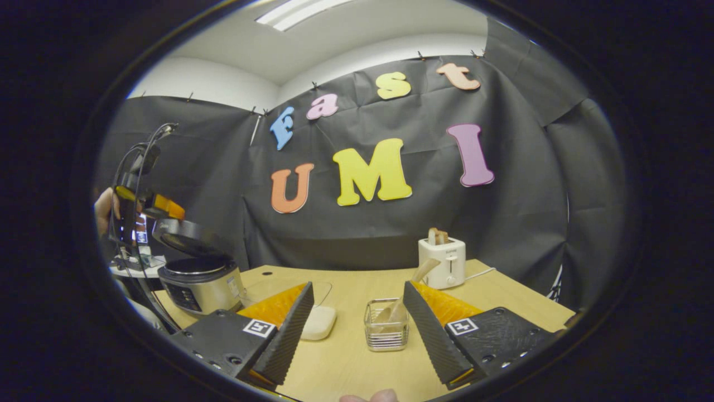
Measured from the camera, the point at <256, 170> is 1132 millimeters away.
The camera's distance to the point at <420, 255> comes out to 627 millimeters.
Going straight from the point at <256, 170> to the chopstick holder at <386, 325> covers 1282 millimeters.
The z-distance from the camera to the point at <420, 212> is 702 millimeters.
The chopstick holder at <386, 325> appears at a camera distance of 254 millimeters.
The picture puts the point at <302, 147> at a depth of 1027 millimeters.
